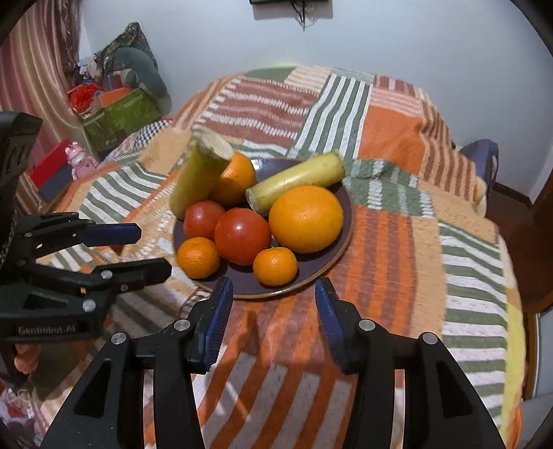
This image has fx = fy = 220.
estimated depth of pixel (x=452, y=296):
0.148 meters.
farther-by pixel (x=122, y=140) vs pixel (x=283, y=296):
0.707 meters.
point-to-point distance pixel (x=105, y=160)–pixel (x=211, y=261):
1.036 meters.
